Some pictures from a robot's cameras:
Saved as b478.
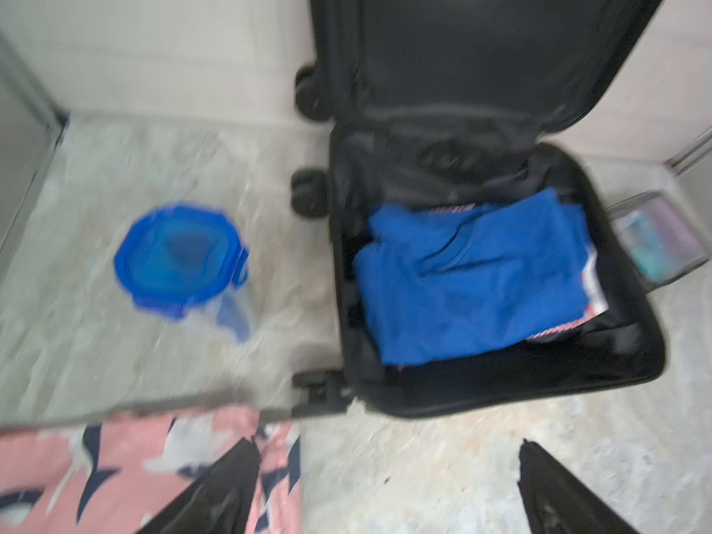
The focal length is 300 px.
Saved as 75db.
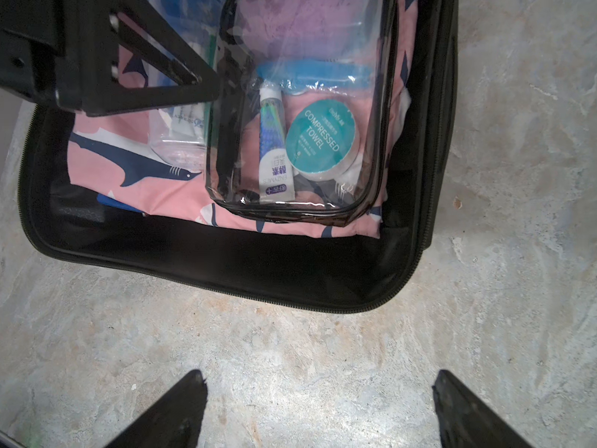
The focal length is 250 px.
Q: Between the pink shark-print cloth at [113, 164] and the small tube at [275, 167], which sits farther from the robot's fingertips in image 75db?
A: pink shark-print cloth
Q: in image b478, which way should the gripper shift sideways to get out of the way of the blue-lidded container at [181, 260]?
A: right
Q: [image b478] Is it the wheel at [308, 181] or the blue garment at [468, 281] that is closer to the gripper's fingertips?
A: blue garment
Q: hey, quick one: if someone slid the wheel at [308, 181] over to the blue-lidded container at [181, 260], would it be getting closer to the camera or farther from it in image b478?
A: closer
